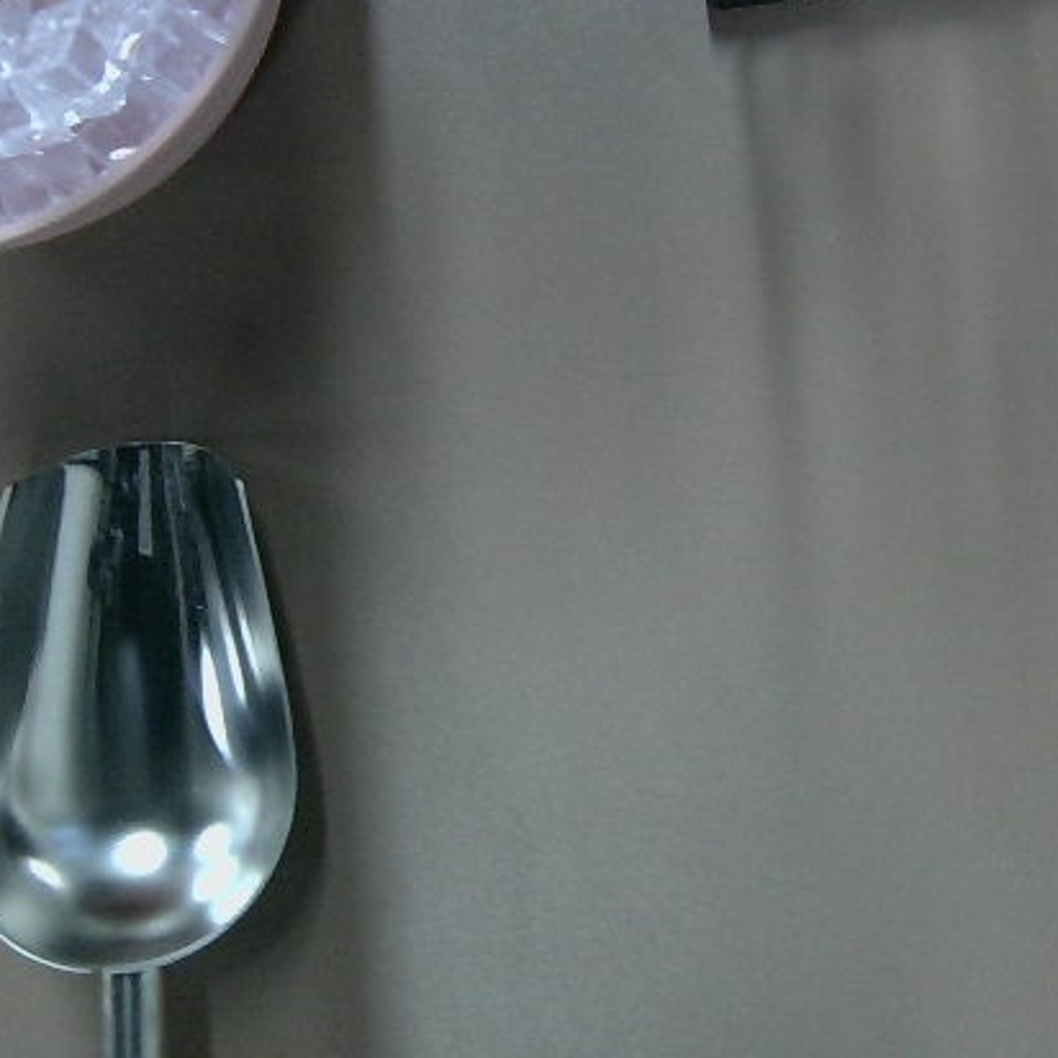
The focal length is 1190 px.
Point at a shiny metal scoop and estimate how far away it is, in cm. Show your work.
Location: (124, 774)
Endpoints: (90, 969), (184, 446)
Span in pixels = sqrt((184 - 90)^2 + (969 - 446)^2) = 531 px
Real span: about 14.8 cm
Depth = focal length * real span / span in pixels = 1190 * 14.8 / 531 = 33.2 cm
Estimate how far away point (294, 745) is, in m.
0.35
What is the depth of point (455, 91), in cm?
37.4
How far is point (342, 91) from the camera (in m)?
0.37
